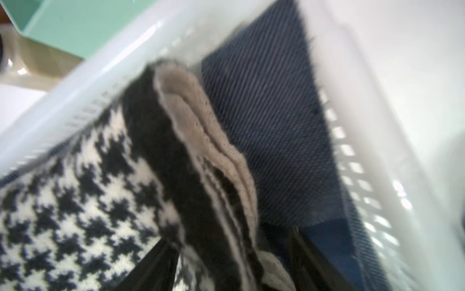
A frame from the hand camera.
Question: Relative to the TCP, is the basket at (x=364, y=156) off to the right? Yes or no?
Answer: Yes.

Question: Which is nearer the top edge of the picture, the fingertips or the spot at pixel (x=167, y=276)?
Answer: The fingertips.

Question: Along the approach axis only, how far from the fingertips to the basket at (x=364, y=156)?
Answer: 0.8 centimetres.

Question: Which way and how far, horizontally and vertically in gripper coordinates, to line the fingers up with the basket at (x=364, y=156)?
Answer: Right 6.5 centimetres and up 4.6 centimetres.

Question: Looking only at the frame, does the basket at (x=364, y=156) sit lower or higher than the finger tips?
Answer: Higher.

